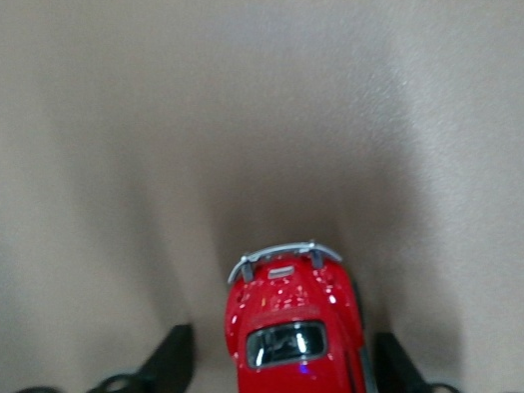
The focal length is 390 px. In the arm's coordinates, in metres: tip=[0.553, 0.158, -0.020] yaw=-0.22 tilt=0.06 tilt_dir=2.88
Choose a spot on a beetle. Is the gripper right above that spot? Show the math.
Beetle: at (295, 361)
Going straight down, the gripper lands at: (287, 343)
Error right in the picture ≈ 0.009 m
Error up in the picture ≈ 0.024 m, after correcting for the viewing angle (in raw pixels, the point is below the landing spot)
Picture right, in the arm's axes = (cos(yaw), sin(yaw)) = (cos(-0.22), sin(-0.22)) = (0.976, -0.218)
Picture up, in the arm's axes = (-sin(yaw), cos(yaw)) = (0.218, 0.976)
Move = error right · picture right + error up · picture up = 0.009 · (0.976, -0.218) + 0.024 · (0.218, 0.976) = (0.014, 0.021) m
New position = tip + move = (0.553, 0.158) + (0.014, 0.021) = (0.567, 0.179) m
Distance to move = √(0.014² + 0.021²) = 0.025 m
Lined up (within 0.02 m)? 0.025 ≥ 0.02, so no
